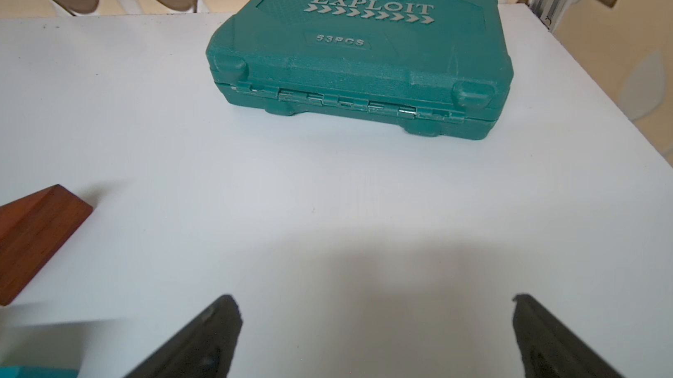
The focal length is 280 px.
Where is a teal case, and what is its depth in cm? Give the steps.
Position in the image: (354, 53)
Edge pixels: (213, 35), (511, 63)
Apparent size = √((511 − 213)² + (63 − 35)²) = 299 px
Actual size ≈ 24.4 cm
Depth = focal length × actual size / apparent size = 280 × 24.4 / 299 = 22.8 cm
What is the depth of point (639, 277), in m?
0.172
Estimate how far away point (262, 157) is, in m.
0.224
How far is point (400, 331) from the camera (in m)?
0.152
